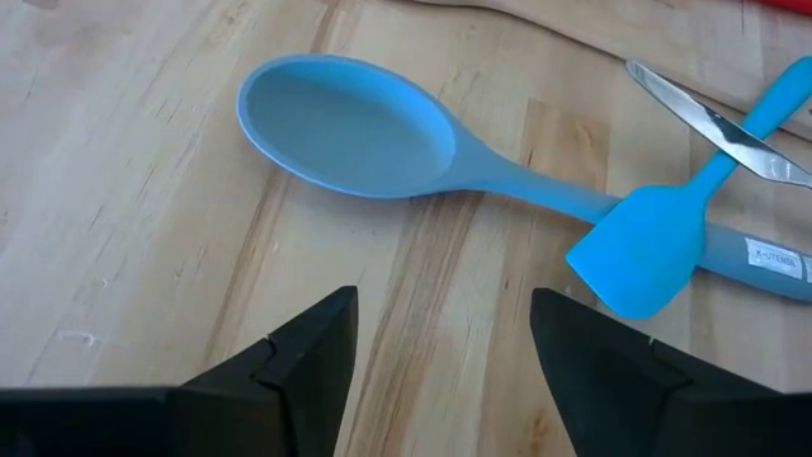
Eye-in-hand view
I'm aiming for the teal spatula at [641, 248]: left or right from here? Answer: Going by the photo, right.
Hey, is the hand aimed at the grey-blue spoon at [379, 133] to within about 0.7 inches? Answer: nope
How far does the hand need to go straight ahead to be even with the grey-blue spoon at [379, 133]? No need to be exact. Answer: 7 centimetres ahead.
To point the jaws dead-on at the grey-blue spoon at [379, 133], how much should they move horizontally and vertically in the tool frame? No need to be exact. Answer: Go 2 centimetres to the left and 4 centimetres up.
